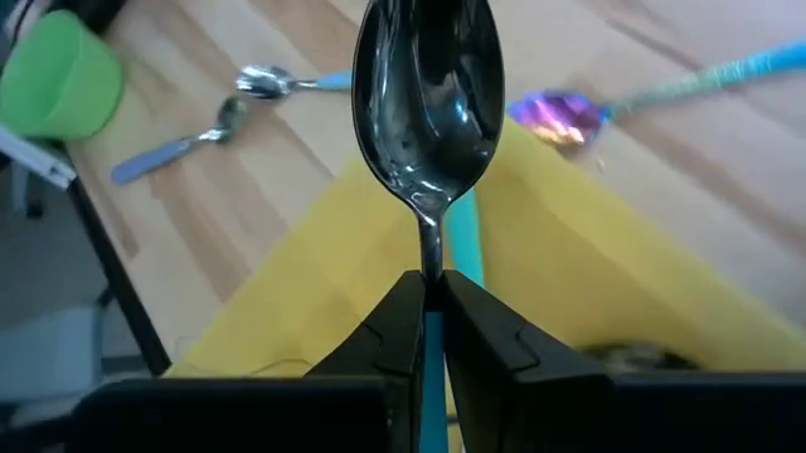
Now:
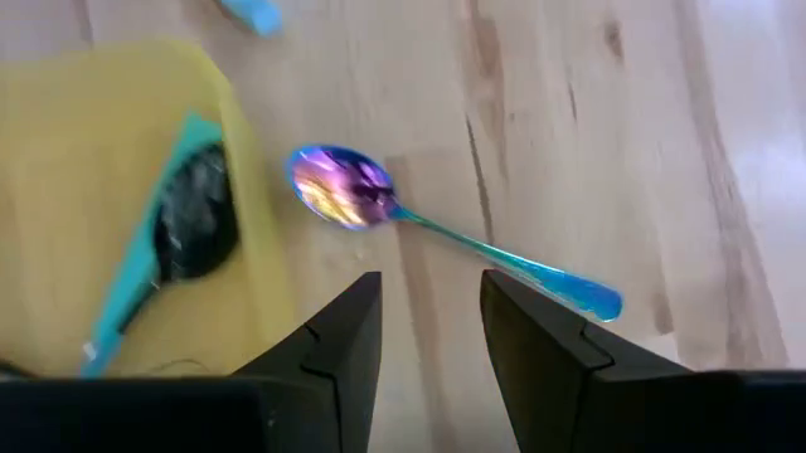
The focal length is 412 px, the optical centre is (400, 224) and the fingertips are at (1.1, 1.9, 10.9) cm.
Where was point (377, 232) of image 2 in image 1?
[602, 136]
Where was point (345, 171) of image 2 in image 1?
[558, 110]
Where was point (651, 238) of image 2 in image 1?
out of view
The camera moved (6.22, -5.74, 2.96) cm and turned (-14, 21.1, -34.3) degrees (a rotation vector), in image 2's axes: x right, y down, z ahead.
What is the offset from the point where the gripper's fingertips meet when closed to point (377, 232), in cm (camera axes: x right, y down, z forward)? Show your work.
Same point in image 1: (602, 136)
Lens distortion: small
With the camera's turn undone = (602, 136) rotated by (14, -21.1, 34.3) degrees = (490, 128)
Shift in x = 490 - 377 = 113 px
Pixels from centre = 490 - 400 = 90 px
Depth = (focal length * move right - pixels from centre * move ahead) / shift = (412 * 6.22 - 90 * 2.96) / 113 = (2562.64 - 266.4) / 113 = 2296.24 / 113 = 20.3 cm
Right of the camera = (x - centre x) * depth / focal length = (377 - 400) * 20.3 / 412 = -1.1 cm
Down from the camera = (y - centre y) * depth / focal length = (232 - 224) * 20.3 / 412 = 0.4 cm
From the fingertips = (right, down, depth) - fingertips = (-1.1, 0.4, 20.3) - (1.1, 1.9, 10.9) = (-2.2, -1.5, 9.4) cm
Would the fingertips close on that exact spot? no
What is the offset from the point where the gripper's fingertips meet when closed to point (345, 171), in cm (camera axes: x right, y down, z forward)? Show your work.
Same point in image 1: (558, 110)
Lens distortion: small
With the camera's turn undone = (558, 110) rotated by (14, -21.1, 34.3) degrees = (476, 81)
Shift in x = 476 - 345 = 131 px
Pixels from centre = 476 - 400 = 76 px
Depth = (focal length * move right - pixels from centre * move ahead) / shift = (412 * 6.22 - 76 * 2.96) / 131 = (2562.64 - 224.96) / 131 = 2337.68 / 131 = 17.8 cm
Right of the camera = (x - centre x) * depth / focal length = (345 - 400) * 17.8 / 412 = -2.4 cm
Down from the camera = (y - centre y) * depth / focal length = (171 - 224) * 17.8 / 412 = -2.3 cm
From the fingertips = (right, down, depth) - fingertips = (-2.4, -2.3, 17.8) - (1.1, 1.9, 10.9) = (-3.5, -4.2, 6.9) cm
Would the fingertips close on that exact spot? no
